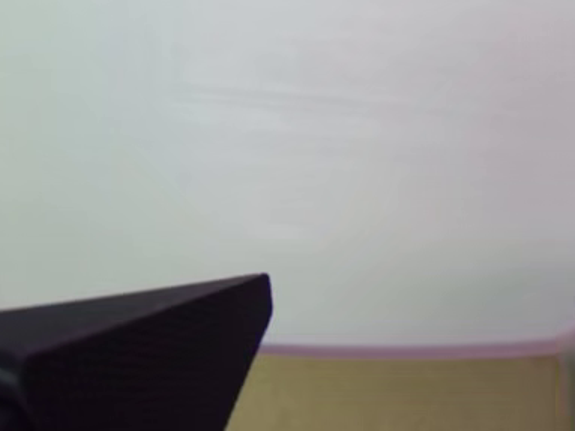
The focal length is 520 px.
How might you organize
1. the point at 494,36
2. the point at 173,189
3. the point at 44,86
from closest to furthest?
the point at 494,36, the point at 44,86, the point at 173,189

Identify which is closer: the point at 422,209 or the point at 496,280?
the point at 422,209

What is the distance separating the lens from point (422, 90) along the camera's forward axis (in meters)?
0.312

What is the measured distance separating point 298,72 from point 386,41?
2.23 inches

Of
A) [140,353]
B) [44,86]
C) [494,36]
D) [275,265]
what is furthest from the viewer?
[275,265]

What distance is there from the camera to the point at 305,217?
395 mm

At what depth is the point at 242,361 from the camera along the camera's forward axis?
0.103 m

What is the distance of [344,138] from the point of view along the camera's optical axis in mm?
341

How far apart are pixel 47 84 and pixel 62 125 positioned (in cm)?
3.3

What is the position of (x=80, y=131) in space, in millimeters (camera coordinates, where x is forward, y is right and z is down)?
(342, -148, -53)

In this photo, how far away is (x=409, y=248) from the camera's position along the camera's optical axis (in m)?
0.420

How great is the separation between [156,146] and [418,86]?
7.08 inches

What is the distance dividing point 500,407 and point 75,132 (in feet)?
1.528

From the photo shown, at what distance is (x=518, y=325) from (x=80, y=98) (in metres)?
0.470

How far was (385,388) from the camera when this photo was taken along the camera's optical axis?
49.8 cm

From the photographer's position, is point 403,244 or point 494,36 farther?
point 403,244

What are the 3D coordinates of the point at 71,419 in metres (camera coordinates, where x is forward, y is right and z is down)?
(0.056, -0.027, 0.025)

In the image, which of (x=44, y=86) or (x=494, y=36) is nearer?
(x=494, y=36)

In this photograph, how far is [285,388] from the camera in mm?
493

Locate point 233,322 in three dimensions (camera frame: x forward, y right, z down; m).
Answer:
(0.099, -0.011, 0.021)

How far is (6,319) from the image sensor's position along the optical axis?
0.063 metres

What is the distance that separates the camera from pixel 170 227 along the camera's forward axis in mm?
407

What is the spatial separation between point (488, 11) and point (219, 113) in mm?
178
